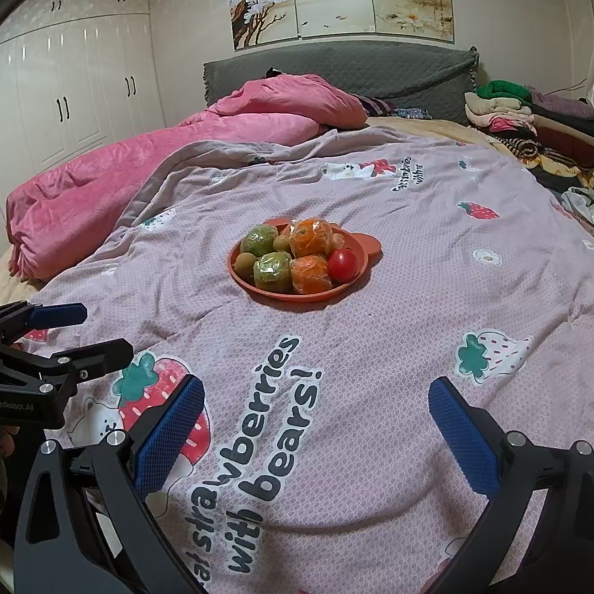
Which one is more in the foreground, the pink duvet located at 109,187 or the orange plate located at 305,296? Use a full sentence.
Of the pink duvet located at 109,187 and the orange plate located at 305,296, the camera is closer to the orange plate.
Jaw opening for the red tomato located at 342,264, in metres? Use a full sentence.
The red tomato located at 342,264 has a width of 0.028 metres.
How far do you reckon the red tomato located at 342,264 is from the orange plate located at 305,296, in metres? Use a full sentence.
The distance separating the red tomato located at 342,264 and the orange plate located at 305,296 is roughly 0.045 metres.
